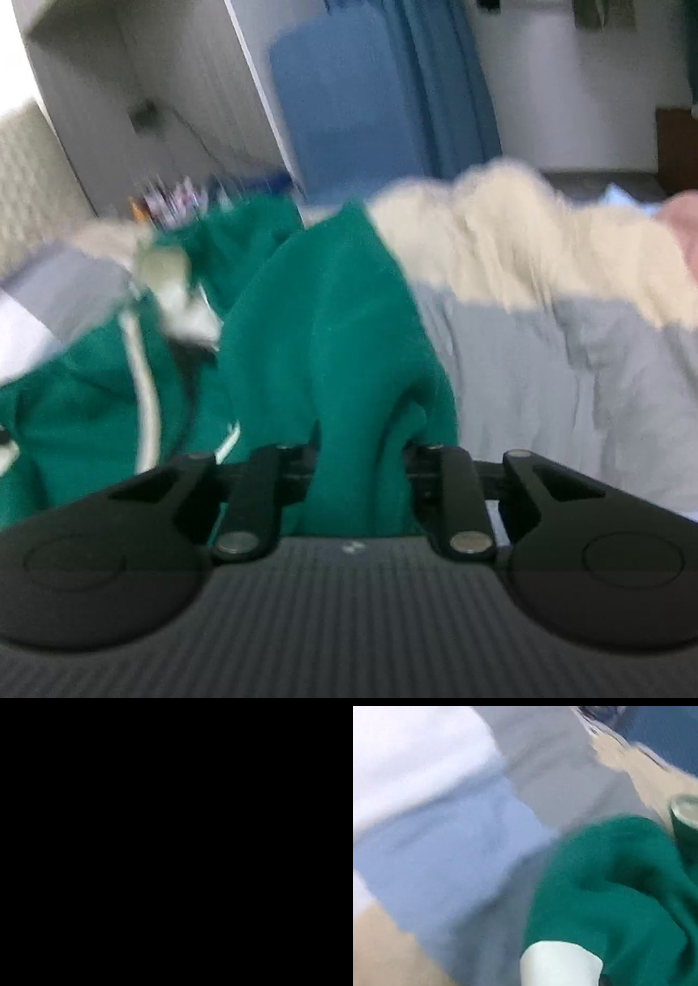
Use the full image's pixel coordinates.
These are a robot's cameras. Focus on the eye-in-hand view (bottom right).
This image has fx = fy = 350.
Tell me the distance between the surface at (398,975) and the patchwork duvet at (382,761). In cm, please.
14.2 cm.
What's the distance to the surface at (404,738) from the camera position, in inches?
9.6 in.
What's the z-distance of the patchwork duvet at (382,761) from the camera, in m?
0.230 m.
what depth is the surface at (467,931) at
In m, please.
0.224 m.
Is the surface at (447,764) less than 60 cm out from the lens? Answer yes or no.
Yes.
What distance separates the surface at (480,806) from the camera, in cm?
27.9 cm.
